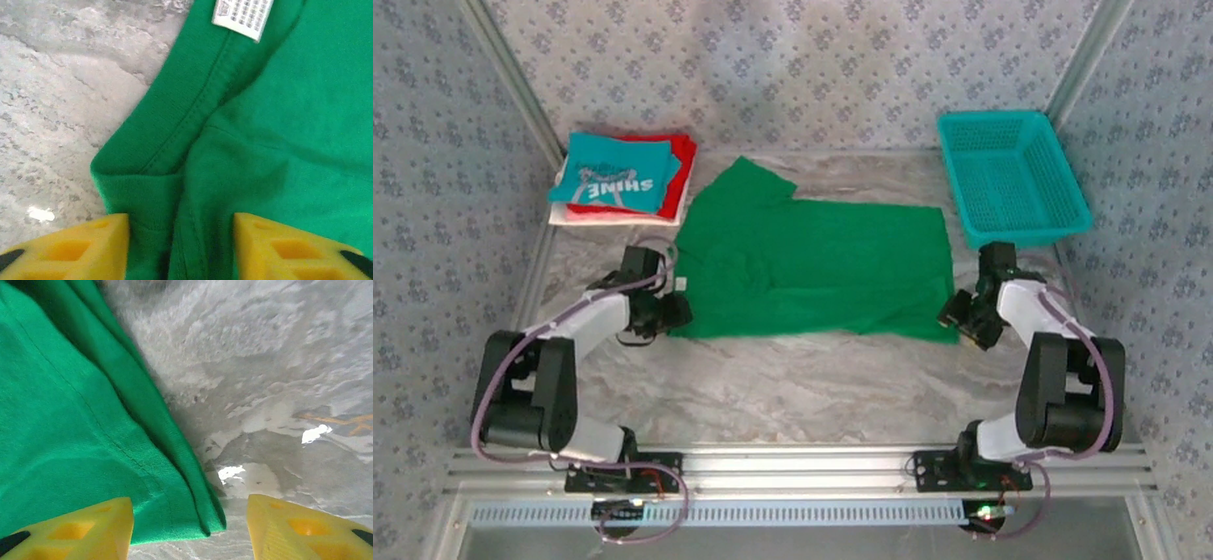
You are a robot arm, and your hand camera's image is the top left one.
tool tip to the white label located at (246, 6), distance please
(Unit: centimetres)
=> roughly 8.4 centimetres
